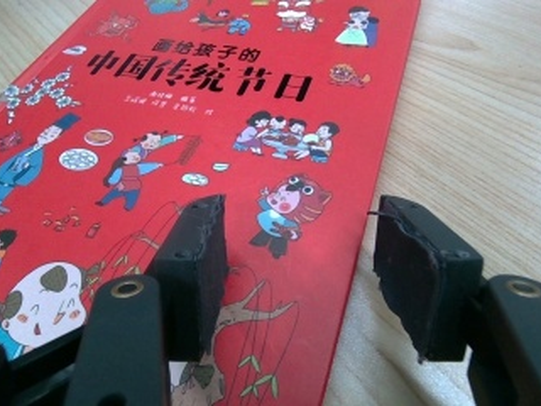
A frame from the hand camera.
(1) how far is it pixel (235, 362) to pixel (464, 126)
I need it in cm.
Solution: roughly 12.0cm
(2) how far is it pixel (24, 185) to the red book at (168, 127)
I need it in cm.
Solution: roughly 5.8cm
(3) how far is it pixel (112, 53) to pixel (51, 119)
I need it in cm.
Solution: roughly 4.6cm
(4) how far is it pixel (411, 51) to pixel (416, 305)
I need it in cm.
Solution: roughly 13.7cm
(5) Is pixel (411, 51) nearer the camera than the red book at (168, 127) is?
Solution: no
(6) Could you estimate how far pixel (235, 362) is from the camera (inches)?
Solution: roughly 3.8in
